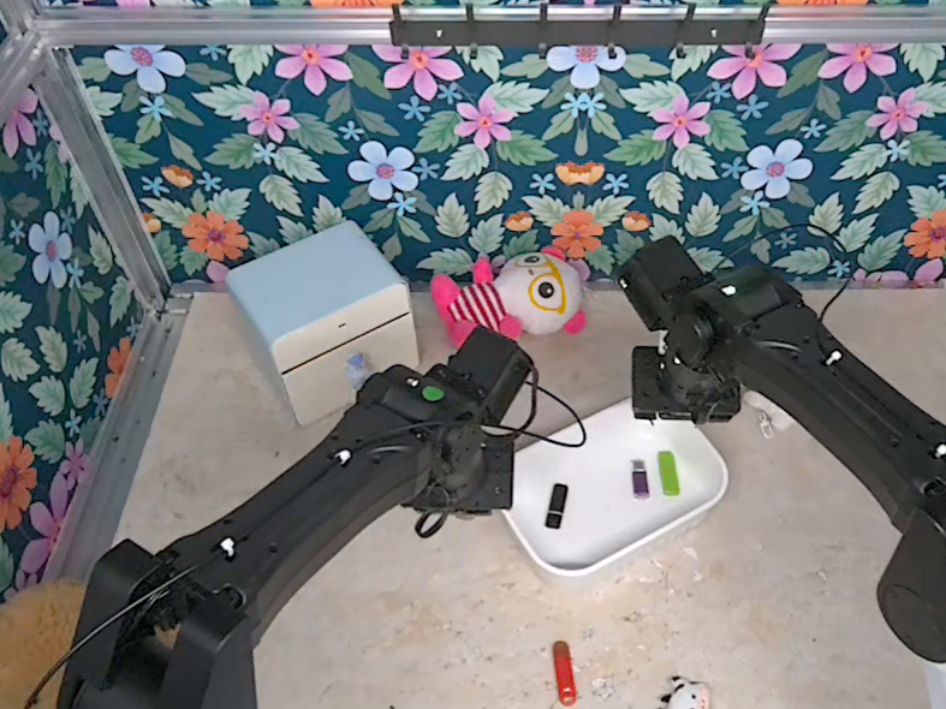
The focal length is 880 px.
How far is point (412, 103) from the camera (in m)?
1.051
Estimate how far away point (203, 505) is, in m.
1.022
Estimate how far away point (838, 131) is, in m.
1.088
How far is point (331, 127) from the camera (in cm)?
107.7
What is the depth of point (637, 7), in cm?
95.4
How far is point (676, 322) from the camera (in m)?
0.685
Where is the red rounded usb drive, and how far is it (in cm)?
(561, 651), 90.1 cm
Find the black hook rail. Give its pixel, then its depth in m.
(406, 33), 0.941 m
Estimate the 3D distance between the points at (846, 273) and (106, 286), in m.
1.018
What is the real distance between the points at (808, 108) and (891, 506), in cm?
63.5
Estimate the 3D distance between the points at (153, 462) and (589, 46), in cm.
70.6
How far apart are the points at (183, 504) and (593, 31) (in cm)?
70.4
